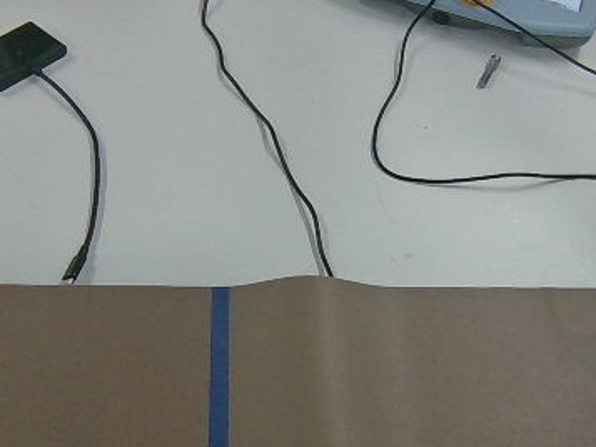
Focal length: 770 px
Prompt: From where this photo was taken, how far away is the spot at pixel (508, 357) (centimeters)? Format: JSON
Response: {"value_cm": 43.5}

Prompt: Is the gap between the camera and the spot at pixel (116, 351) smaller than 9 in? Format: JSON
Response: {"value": false}

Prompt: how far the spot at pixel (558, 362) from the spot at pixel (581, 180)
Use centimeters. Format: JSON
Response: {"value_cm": 28.4}

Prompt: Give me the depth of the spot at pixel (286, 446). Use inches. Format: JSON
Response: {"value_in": 15.5}

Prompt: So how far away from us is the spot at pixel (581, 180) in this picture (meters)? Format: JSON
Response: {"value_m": 0.673}

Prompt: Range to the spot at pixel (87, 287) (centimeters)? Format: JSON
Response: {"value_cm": 44.3}

